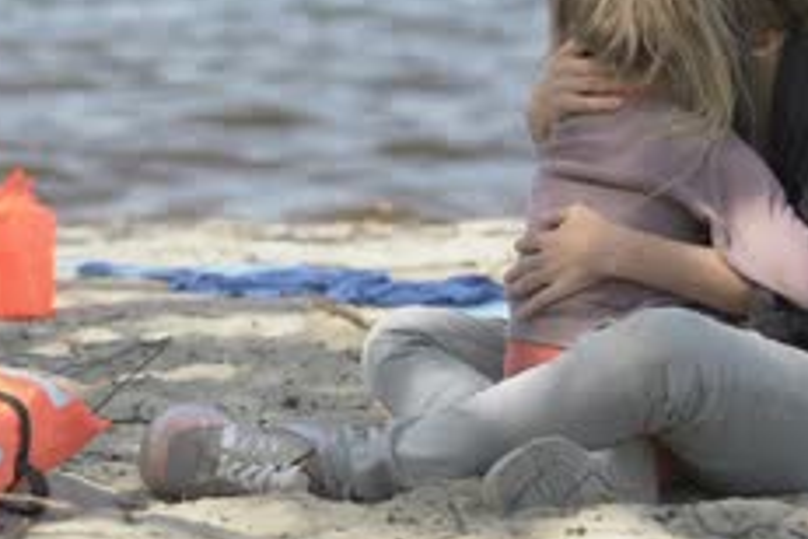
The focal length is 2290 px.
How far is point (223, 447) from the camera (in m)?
3.67
